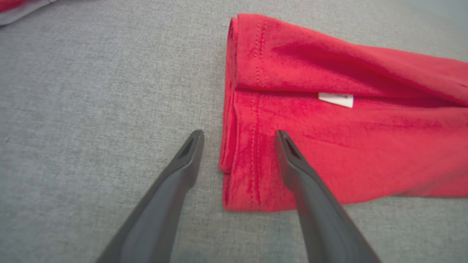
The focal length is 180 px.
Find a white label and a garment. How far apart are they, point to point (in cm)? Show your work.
White label: pixel (342, 99), depth: about 12.5 cm
Garment: pixel (384, 147), depth: about 11.2 cm
Difference in the image plane: about 3.8 cm
Depth difference = 12.5 - 11.2 = 1.3 cm
Distance = sqrt(difference in the image plane^2 + depth difference^2) = sqrt(3.8^2 + 1.3^2) = 4.0 cm
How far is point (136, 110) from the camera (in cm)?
10.5
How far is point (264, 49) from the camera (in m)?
0.109
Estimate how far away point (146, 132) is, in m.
0.101
